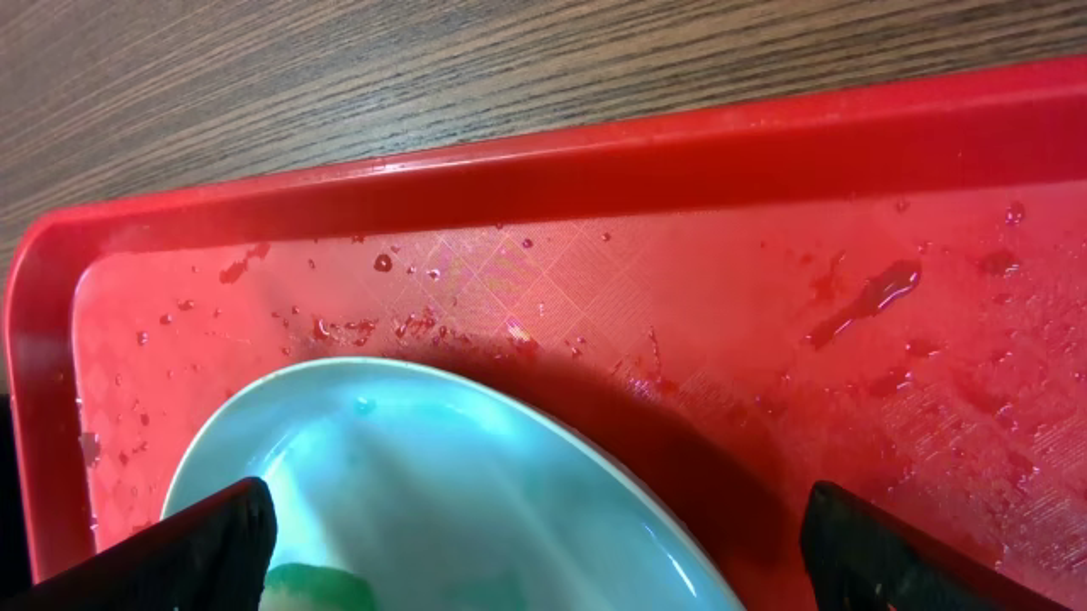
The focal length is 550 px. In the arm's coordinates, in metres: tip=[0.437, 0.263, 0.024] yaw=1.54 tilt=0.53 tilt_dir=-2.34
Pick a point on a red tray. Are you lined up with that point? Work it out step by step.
Red tray: pixel (647, 257)
Spot straight below the gripper: (582, 460)
Error right in the image ≈ 0.012 m
Error up in the image ≈ 0.043 m
Image right, in the arm's axes = (cos(yaw), sin(yaw)) = (cos(1.54), sin(1.54)) = (0.031, 1.000)
Image up, in the arm's axes = (-sin(yaw), cos(yaw)) = (-1.000, 0.031)
Move = error right * image right + error up * image up = 0.012 * (0.031, 1.000) + 0.043 * (-1.000, 0.031) = (-0.043, 0.013) m
Goal = tip + move = (0.437, 0.263) + (-0.043, 0.013) = (0.394, 0.276) m
Length of the move = sqrt((-0.043)^2 + 0.013^2) = 0.045 m
Lined up (within 0.02 m)? 0.045 >= 0.02, so no
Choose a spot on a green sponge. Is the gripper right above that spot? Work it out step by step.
Green sponge: pixel (318, 586)
Spot straight below the gripper: (582, 460)
Error right in the image ≈ -0.074 m
Error up in the image ≈ -0.046 m
Image right, in the arm's axes = (cos(yaw), sin(yaw)) = (cos(1.54), sin(1.54)) = (0.031, 1.000)
Image up, in the arm's axes = (-sin(yaw), cos(yaw)) = (-1.000, 0.031)
Move = error right * image right + error up * image up = -0.074 * (0.031, 1.000) + (-0.046) * (-1.000, 0.031) = (0.044, -0.075) m
Goal = tip + move = (0.437, 0.263) + (0.044, -0.075) = (0.481, 0.188) m
Length of the move = sqrt(0.044^2 + (-0.075)^2) = 0.087 m
Lined up (within 0.02 m)? 0.087 >= 0.02, so no
